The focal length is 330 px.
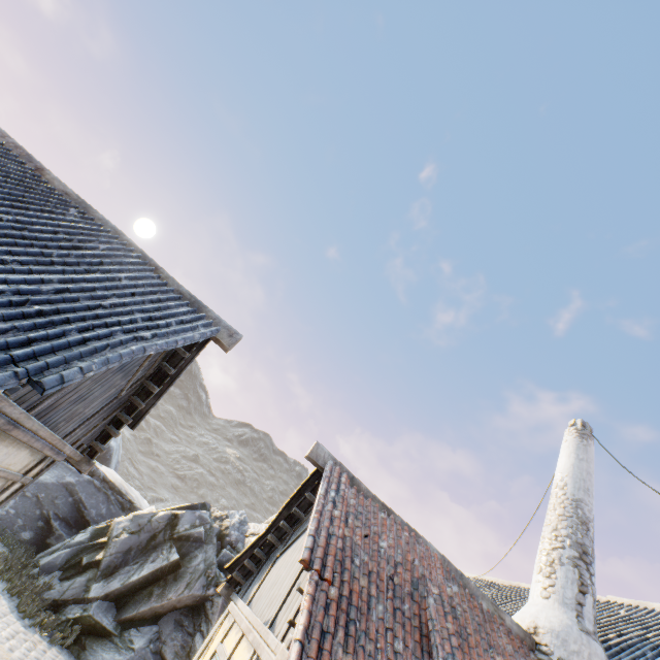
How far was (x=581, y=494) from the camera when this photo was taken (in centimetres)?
868

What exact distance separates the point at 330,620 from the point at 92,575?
10049mm

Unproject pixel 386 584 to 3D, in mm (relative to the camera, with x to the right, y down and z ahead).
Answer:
(877, 3966, 5148)

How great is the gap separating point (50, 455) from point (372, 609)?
5.31 metres

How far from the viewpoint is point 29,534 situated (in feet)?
37.4

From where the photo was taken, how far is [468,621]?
19.1ft

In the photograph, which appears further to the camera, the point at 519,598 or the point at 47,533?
the point at 47,533

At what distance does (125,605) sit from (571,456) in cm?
1359

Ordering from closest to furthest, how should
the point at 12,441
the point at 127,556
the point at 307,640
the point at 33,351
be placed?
the point at 33,351, the point at 307,640, the point at 12,441, the point at 127,556

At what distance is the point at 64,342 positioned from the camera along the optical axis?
355cm

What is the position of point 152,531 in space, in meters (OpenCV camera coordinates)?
(-6.01, 6.82, 11.16)

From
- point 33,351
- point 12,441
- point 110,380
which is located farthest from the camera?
point 110,380

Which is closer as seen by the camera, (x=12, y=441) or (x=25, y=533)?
(x=12, y=441)

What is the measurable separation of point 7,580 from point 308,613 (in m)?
10.3

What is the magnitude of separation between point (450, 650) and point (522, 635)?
3122 mm

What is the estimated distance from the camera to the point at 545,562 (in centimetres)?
780

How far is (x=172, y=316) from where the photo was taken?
218 inches

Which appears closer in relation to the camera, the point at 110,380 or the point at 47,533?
the point at 110,380

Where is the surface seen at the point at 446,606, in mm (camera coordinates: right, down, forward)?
(1943, 4638, 5527)

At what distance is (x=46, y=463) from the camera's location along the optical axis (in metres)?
5.36

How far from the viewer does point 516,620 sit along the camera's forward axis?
7.17 meters

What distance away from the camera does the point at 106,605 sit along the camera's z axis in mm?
9273

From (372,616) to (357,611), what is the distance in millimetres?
319
